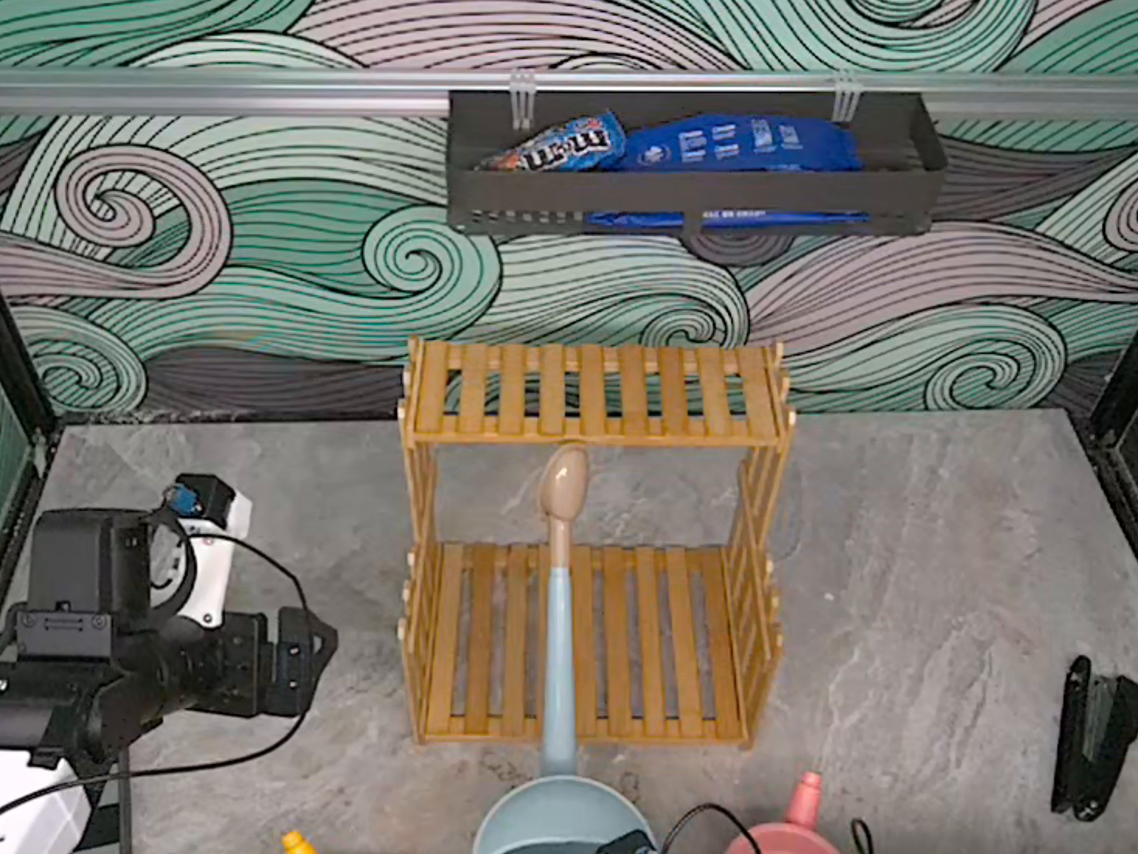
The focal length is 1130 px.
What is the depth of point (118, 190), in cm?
106.8
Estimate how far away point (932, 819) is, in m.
0.938
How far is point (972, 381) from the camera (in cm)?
124.0
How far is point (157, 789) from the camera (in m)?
0.957
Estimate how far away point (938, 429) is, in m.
1.238
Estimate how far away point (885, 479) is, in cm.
119.4
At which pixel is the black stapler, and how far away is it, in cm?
(1101, 715), 97.6 cm
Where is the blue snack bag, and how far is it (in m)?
(688, 140), 0.941 m
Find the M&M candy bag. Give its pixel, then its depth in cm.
(593, 143), 93.4 cm
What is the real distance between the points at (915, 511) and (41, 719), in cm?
89.5
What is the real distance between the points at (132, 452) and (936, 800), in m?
0.867
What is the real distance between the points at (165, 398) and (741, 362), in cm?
68.6
